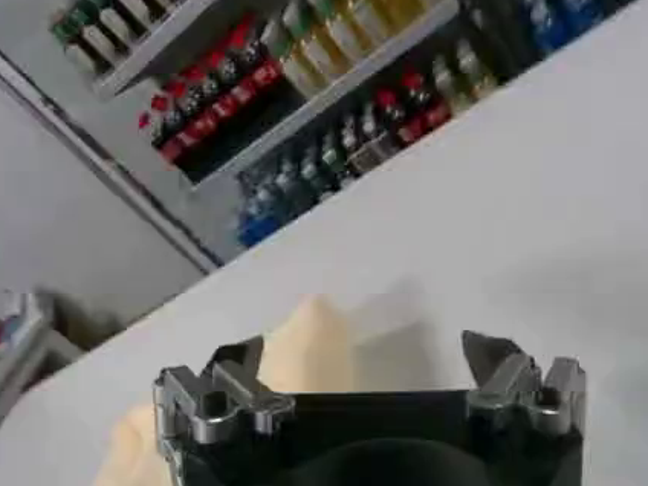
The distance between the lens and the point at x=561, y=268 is 28 centimeters.
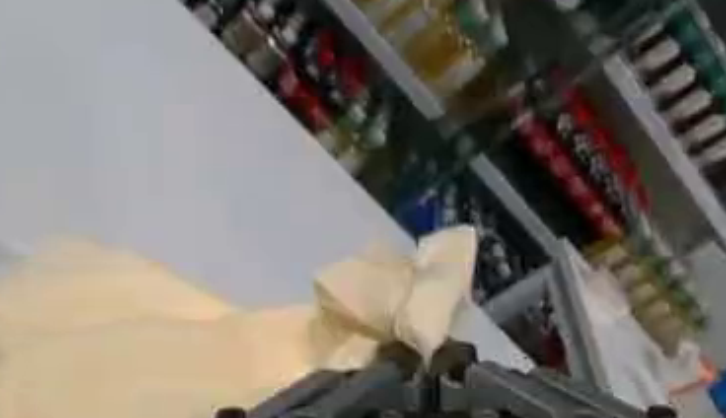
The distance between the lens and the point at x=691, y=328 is 171 centimeters.
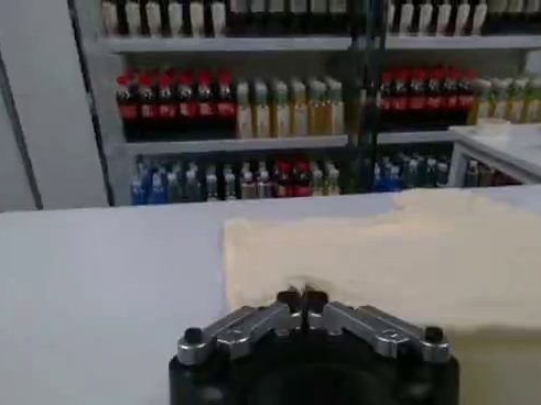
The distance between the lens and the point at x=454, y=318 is 40 centimeters.
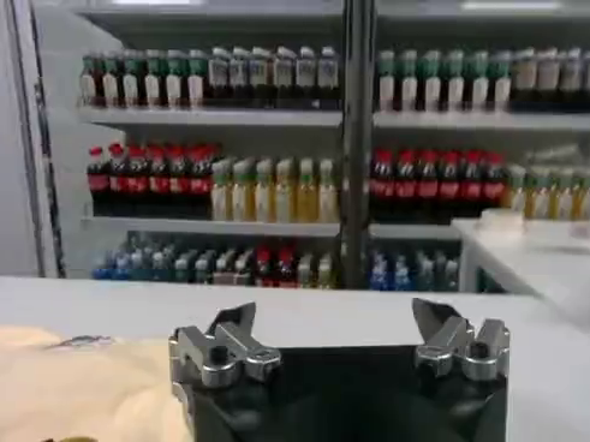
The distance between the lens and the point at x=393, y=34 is 139 centimeters.
